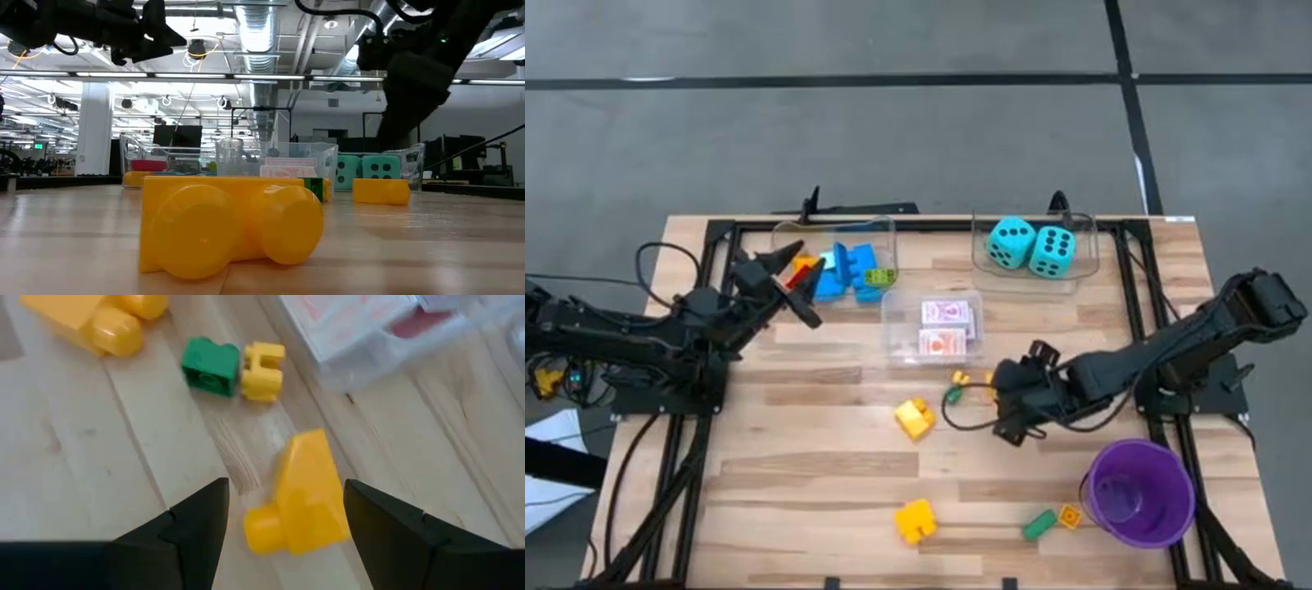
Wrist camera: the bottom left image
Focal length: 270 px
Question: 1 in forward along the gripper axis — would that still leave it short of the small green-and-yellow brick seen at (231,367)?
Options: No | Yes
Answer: Yes

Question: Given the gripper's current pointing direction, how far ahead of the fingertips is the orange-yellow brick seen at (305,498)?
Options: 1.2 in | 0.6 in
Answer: 1.2 in

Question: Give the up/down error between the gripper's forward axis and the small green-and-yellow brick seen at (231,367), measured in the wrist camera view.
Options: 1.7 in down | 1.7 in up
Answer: 1.7 in up

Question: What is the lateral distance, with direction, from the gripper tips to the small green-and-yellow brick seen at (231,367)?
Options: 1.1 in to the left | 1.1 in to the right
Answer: 1.1 in to the left

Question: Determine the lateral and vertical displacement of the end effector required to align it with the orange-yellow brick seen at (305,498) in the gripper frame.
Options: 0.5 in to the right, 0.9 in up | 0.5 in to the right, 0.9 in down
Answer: 0.5 in to the right, 0.9 in down

